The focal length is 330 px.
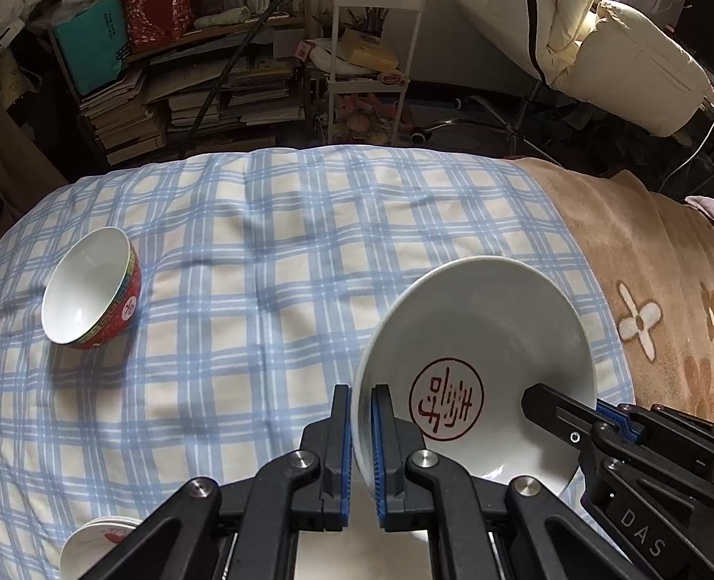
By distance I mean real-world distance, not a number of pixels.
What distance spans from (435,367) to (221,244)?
21.9cm

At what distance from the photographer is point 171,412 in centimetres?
20.1

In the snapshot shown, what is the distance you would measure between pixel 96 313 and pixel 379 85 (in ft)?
2.346

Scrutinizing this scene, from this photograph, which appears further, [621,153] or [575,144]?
[575,144]

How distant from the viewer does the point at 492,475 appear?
13.2 centimetres

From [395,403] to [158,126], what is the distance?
1.006 metres

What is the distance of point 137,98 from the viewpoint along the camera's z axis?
63.5cm

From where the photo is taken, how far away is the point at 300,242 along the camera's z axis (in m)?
0.288

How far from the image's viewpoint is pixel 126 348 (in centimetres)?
22.2

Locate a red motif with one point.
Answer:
(113, 538)

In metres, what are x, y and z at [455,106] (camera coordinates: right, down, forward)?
(0.389, -0.744, 1.136)

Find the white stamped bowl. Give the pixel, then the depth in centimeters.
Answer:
(480,368), 15.0 centimeters

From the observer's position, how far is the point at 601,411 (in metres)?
0.114

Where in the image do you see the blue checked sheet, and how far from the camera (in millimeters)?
(271, 262), 278 millimeters

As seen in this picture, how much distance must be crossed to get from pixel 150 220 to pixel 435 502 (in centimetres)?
34.3

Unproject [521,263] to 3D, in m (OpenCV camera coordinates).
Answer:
(0.068, -0.012, 0.124)

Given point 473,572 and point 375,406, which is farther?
point 375,406

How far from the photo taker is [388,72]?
615 mm

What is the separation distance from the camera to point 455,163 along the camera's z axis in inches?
14.40

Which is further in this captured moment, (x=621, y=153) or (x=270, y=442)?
(x=621, y=153)

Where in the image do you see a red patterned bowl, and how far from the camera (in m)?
[93, 296], 0.238 m
